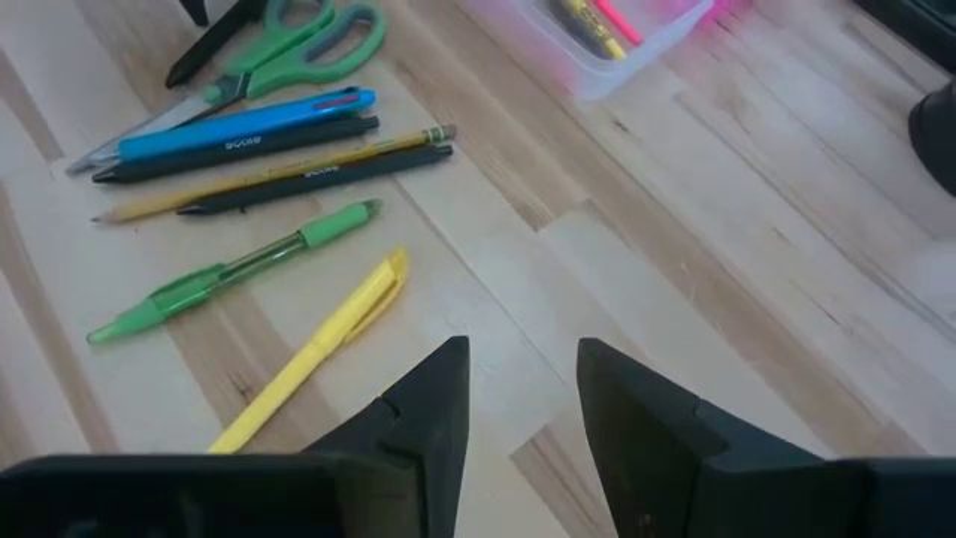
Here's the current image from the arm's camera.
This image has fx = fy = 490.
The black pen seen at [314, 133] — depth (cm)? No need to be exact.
27 cm.
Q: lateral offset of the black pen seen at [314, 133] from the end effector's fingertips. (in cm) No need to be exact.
10 cm left.
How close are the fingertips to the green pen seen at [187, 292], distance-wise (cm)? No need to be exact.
18 cm.
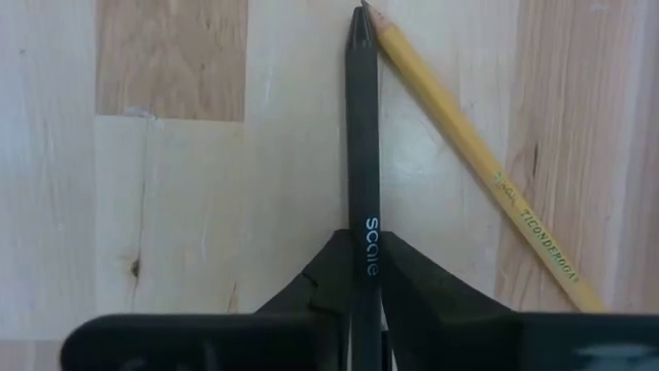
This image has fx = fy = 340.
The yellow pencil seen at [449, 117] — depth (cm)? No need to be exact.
10 cm.
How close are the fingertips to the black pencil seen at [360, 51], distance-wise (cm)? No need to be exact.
6 cm.
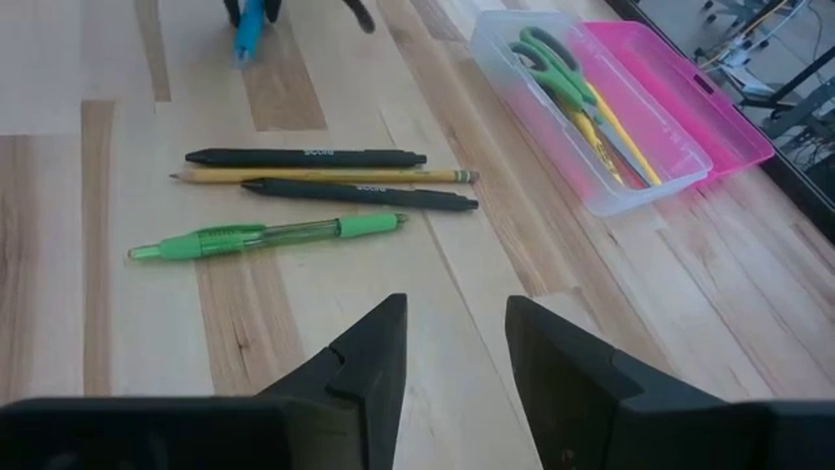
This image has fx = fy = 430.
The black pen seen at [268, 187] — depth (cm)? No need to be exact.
24 cm.
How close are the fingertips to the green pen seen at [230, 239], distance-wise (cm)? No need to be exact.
14 cm.
